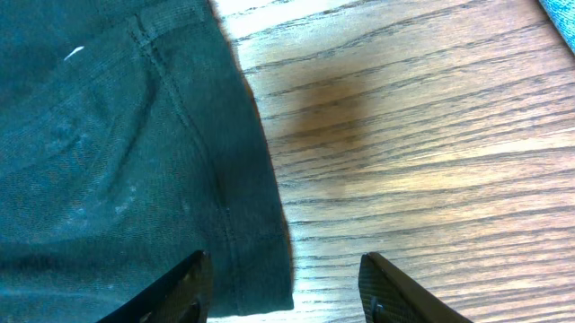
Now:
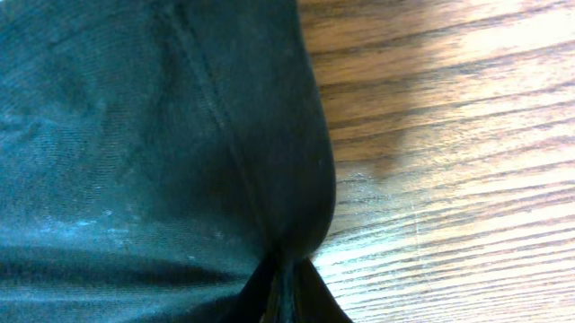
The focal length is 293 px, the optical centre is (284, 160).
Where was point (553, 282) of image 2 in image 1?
out of view
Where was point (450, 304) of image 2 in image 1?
out of view
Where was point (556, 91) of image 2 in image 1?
[457, 244]
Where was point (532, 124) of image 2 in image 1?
[447, 261]
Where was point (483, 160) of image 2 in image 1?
[423, 279]
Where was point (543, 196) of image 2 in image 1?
[462, 302]
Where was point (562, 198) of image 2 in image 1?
[474, 304]
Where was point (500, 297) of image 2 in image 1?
out of view
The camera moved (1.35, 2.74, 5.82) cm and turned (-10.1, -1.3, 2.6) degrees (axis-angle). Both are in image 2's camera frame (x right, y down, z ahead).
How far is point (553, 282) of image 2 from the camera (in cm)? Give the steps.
In image 1: out of view, so can't triangulate
Estimated depth ≈ 9.9 cm
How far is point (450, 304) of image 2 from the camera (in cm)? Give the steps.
In image 1: out of view, so can't triangulate
Estimated depth ≈ 10.6 cm
